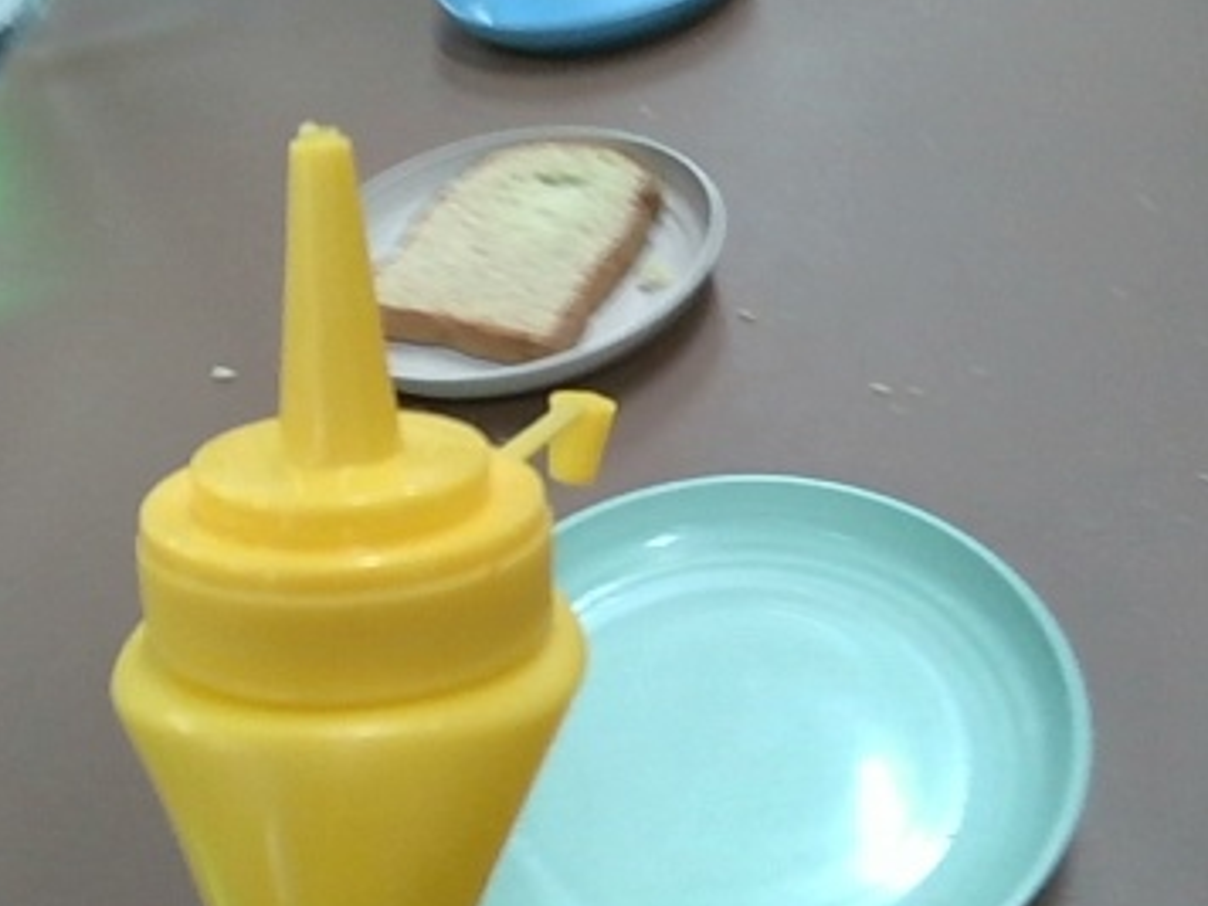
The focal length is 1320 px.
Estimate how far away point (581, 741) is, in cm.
42.3
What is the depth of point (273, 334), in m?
0.64
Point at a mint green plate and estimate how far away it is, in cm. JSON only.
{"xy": [812, 782], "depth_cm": 39.4}
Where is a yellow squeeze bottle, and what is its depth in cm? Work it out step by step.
Pixel: (351, 663)
Opposite edges: (115, 679), (521, 802)
Size in pixels = √((521 − 115)² + (802 − 679)²) = 424 px
True size ≈ 3.6 cm
Depth = focal length × true size ÷ size in pixels = 1320 × 3.6 ÷ 424 = 11.2 cm
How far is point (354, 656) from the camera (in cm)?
10.5
